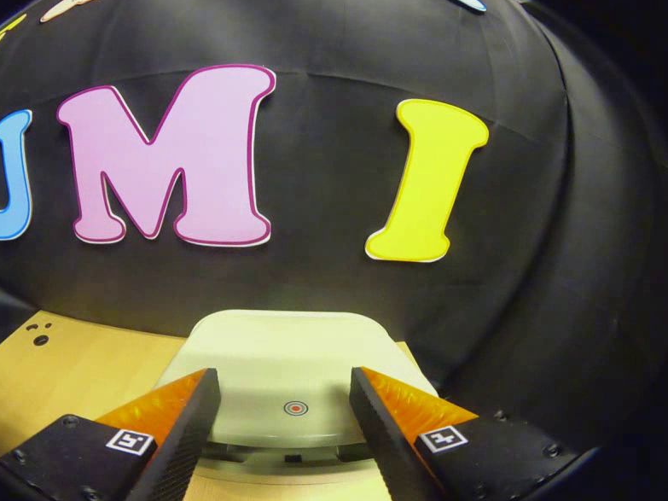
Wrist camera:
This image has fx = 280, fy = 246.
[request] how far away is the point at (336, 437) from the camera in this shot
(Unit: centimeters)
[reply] Close to 12.2 centimeters.
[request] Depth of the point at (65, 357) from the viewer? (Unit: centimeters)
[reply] About 34.8 centimeters from the camera.
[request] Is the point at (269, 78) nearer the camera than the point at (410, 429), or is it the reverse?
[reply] The point at (410, 429) is closer.
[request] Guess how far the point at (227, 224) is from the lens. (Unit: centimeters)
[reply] That's 36.9 centimeters.
